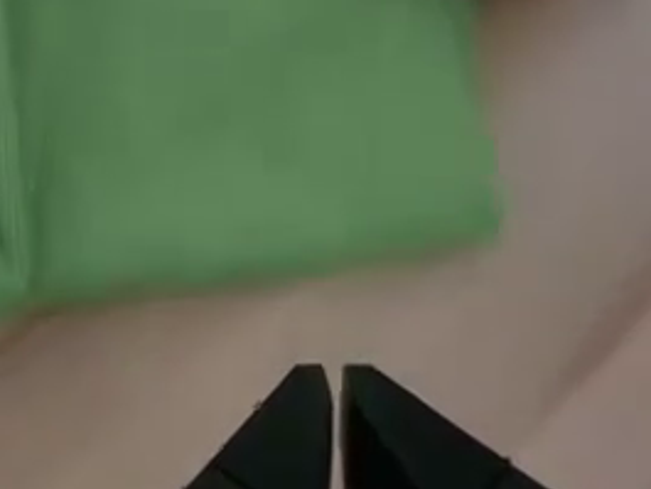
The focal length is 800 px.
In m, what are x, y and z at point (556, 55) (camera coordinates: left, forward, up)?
(-0.088, 0.316, 0.073)

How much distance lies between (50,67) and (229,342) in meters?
0.107

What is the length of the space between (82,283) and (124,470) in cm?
6.0

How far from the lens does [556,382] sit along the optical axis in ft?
0.960

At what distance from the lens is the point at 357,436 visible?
0.090m

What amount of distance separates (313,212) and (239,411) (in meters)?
0.072

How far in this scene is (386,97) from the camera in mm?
290

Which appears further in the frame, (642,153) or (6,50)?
(642,153)

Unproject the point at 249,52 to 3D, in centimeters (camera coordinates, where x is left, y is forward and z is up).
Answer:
(2.7, 27.7, 6.6)

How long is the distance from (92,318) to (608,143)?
0.205 meters

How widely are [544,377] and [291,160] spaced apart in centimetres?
12.0

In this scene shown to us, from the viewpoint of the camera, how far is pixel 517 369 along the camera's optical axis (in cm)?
28.9

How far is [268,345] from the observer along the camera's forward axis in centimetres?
26.2

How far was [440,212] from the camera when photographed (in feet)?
0.949

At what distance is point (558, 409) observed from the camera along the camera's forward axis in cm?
29.1

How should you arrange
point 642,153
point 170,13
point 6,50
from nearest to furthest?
1. point 6,50
2. point 170,13
3. point 642,153

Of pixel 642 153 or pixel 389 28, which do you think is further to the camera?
pixel 642 153

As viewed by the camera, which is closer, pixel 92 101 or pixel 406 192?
pixel 92 101

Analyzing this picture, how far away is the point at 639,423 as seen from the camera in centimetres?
30.0

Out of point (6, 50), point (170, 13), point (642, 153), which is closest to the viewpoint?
point (6, 50)

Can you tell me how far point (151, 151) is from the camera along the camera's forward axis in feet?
0.857

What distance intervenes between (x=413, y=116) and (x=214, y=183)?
78 mm

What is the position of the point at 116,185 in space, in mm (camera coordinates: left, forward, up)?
(68, 256, 19)
